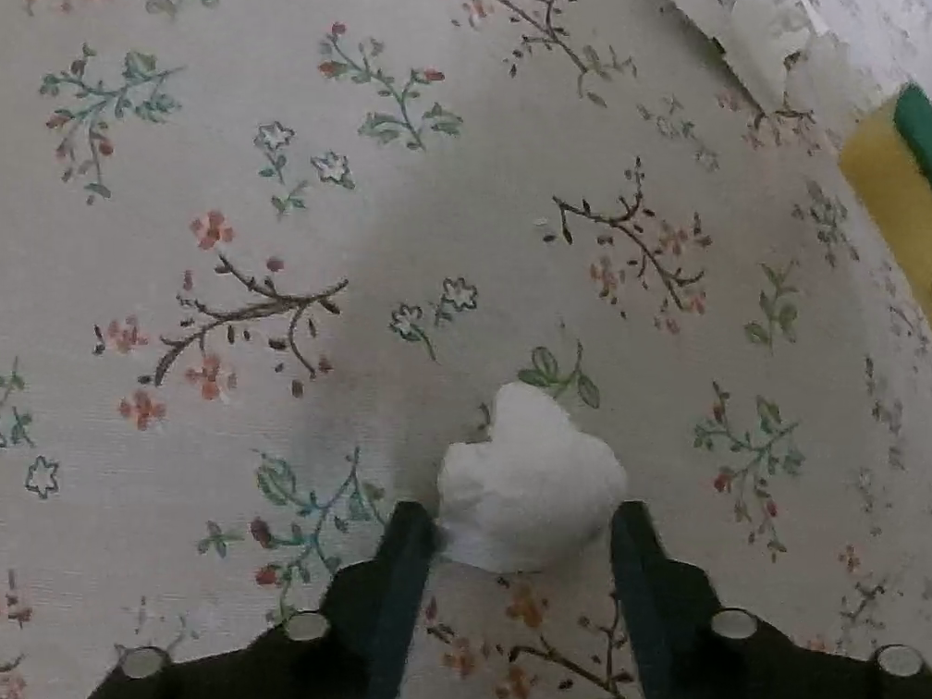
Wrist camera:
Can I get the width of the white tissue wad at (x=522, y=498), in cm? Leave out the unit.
3.2

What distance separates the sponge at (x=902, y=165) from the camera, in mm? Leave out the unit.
131

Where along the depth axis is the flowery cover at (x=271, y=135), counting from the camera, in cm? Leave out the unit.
12.4

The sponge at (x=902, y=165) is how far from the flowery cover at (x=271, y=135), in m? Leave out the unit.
0.172

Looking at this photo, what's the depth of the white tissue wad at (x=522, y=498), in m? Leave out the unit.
0.105

